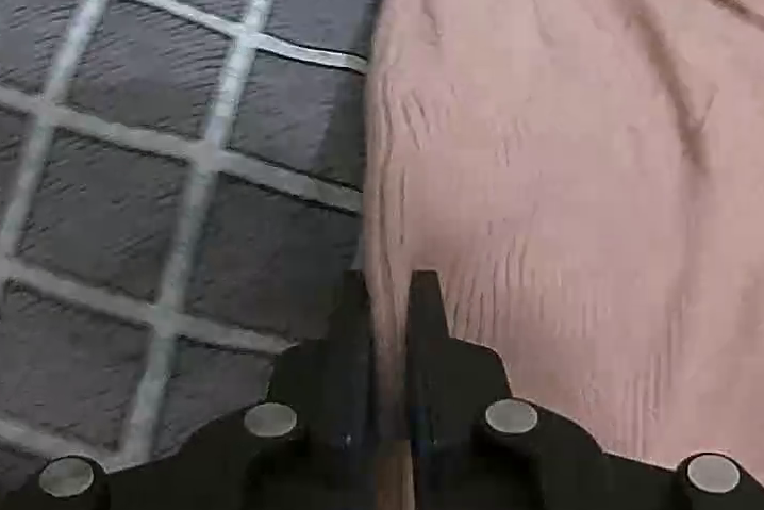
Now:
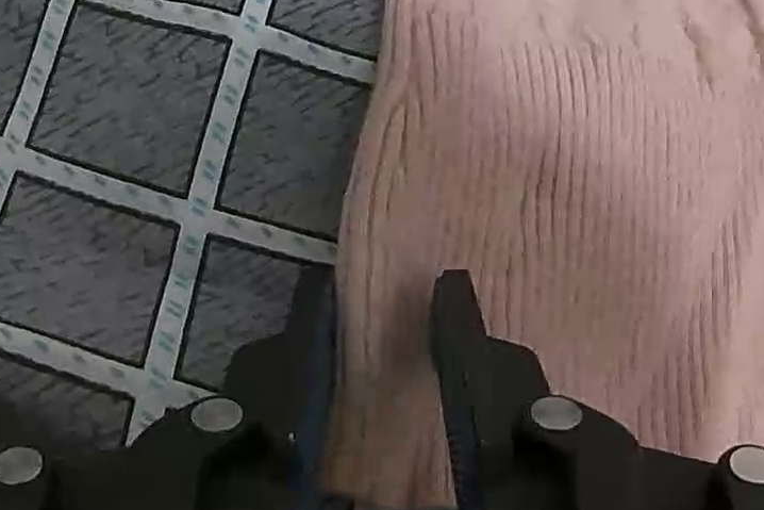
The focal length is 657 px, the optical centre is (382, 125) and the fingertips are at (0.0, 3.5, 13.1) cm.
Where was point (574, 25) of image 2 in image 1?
[523, 132]
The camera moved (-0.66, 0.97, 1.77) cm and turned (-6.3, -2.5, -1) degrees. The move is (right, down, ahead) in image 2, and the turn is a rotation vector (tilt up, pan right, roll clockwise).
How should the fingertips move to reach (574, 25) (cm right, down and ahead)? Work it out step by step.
Match in image 1: (523, 132)
Lens distortion: too large to triangulate
Depth by eye ≈ 15.2 cm
Right of the camera ≈ 4.6 cm
Down from the camera ≈ -2.4 cm
From the fingertips = (right, down, depth) - fingertips = (4.6, -2.4, 15.2) - (0.0, 3.5, 13.1) = (4.6, -5.9, 2.1) cm
Is that point where the fingertips would close? no
